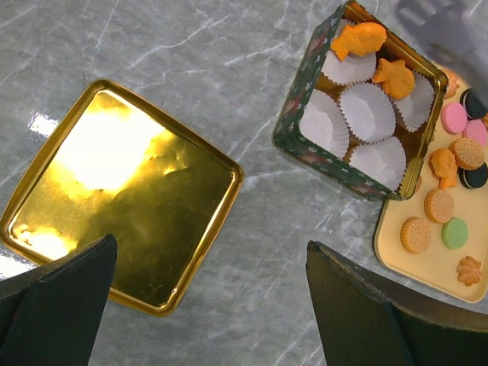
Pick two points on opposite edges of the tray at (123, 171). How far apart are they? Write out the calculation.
Actual size: about 18.1 cm
Edge pixels: (39, 153), (208, 247)
Size in the image = sqrt((208 - 39)^2 + (247 - 153)^2) = 193 px
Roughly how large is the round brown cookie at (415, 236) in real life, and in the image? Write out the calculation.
Actual size: about 4.7 cm
Edge pixels: (415, 217), (415, 253)
Size in the image = 253 - 217 = 36 px
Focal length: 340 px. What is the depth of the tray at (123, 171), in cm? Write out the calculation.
Distance from the camera = focal length * actual size / size in the image = 340 * 18.1 / 193 = 31.9 cm
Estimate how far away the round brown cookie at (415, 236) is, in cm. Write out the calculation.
Distance from the camera = focal length * actual size / size in the image = 340 * 4.7 / 36 = 44.4 cm
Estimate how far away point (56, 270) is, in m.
0.102
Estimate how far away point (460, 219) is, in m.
0.468
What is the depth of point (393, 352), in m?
0.073
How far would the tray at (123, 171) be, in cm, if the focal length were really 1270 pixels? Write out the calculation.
Distance from the camera = focal length * actual size / size in the image = 1270 * 18.1 / 193 = 119.1 cm
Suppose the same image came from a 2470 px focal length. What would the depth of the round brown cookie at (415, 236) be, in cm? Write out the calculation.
Distance from the camera = focal length * actual size / size in the image = 2470 * 4.7 / 36 = 322.5 cm
